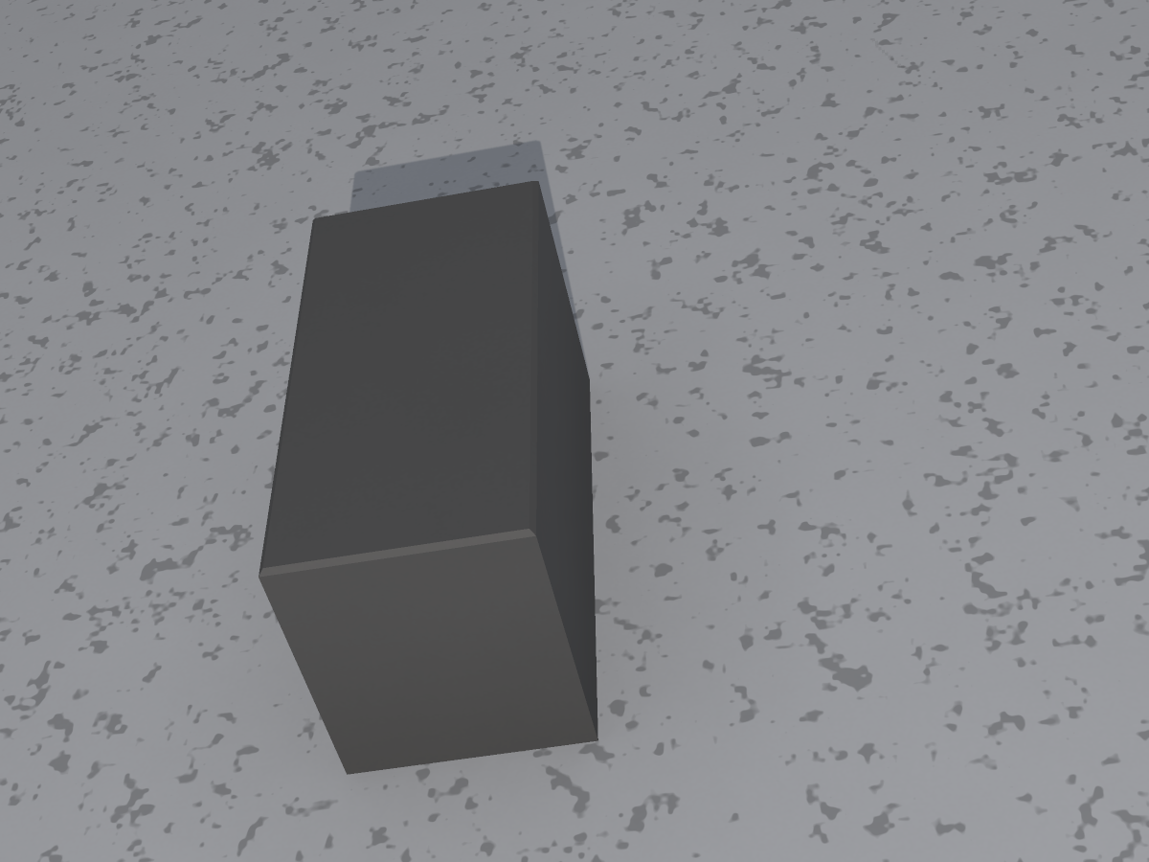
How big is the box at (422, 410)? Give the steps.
True span ≈ 9.3 cm
Edges: (417, 200), (431, 762)
Apparent span = √((431 - 417)² + (762 - 200)²) = 562 px
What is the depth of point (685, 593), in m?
0.311
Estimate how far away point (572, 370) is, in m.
0.329
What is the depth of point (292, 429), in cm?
28.8
